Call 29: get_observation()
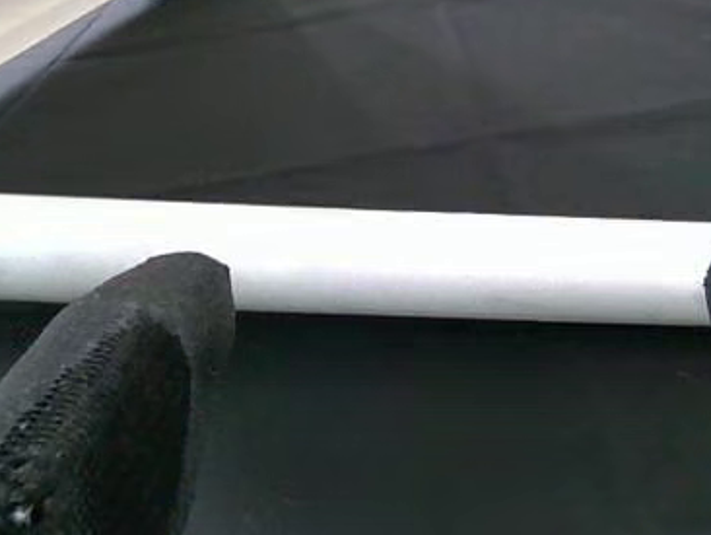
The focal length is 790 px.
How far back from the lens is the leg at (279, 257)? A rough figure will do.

22 cm.

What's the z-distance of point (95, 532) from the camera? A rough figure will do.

7 cm.

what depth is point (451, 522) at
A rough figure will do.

19 cm.

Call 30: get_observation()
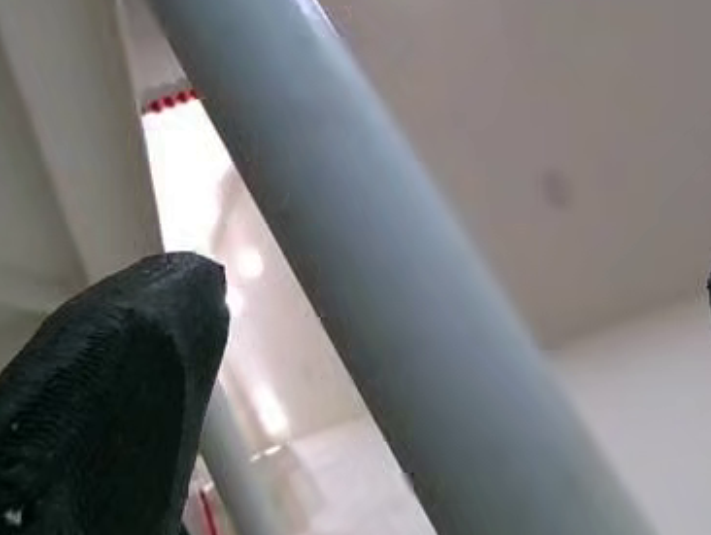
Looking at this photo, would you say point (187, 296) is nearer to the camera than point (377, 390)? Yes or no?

Yes.

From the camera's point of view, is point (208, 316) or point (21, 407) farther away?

Point (208, 316).

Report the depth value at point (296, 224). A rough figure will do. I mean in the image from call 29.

23 cm.

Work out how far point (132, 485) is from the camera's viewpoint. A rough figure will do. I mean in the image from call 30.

8 cm.

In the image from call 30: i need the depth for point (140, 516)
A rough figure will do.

8 cm.

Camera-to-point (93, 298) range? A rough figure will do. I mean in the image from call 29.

8 cm.

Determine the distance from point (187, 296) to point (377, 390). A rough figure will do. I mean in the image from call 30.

6 cm.

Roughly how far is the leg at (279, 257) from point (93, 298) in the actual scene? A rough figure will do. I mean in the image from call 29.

14 cm.

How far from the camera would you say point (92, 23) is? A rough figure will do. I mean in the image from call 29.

61 cm.

